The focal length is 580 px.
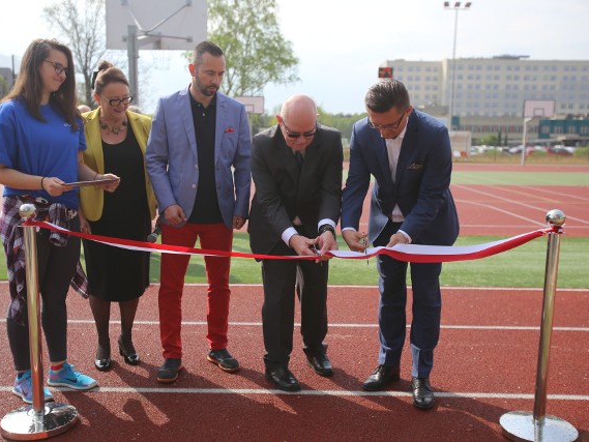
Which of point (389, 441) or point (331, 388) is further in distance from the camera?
point (331, 388)

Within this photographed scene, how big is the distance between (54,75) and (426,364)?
2.98 meters

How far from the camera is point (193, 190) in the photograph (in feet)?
13.4

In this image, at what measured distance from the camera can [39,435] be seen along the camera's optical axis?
10.6 ft

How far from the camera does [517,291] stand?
676cm

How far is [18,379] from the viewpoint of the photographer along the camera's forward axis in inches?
146

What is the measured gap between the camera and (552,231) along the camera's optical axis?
3.26m

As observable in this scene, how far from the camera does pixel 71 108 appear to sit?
3654 millimetres

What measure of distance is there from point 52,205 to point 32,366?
37.9 inches

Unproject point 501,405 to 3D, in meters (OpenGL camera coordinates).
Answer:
(1.34, -1.19, -3.79)

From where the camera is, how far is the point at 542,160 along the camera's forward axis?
4681cm

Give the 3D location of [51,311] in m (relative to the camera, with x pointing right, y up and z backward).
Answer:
(-1.55, -0.57, -3.67)

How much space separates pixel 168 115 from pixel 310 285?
1.57 meters

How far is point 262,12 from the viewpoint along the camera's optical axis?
162 feet

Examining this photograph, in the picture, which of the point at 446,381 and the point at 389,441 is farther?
the point at 446,381

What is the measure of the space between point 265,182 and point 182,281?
994 millimetres

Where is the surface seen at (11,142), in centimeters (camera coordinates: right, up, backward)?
(-164, 46, -336)

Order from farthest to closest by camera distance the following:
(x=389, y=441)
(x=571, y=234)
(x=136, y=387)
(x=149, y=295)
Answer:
(x=571, y=234) → (x=149, y=295) → (x=136, y=387) → (x=389, y=441)

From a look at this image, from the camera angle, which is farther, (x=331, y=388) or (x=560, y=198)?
(x=560, y=198)

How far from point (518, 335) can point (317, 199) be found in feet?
7.95

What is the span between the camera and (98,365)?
4.27 m

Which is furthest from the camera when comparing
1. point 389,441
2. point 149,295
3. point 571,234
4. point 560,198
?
point 560,198

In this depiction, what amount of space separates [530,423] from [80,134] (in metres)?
3.31
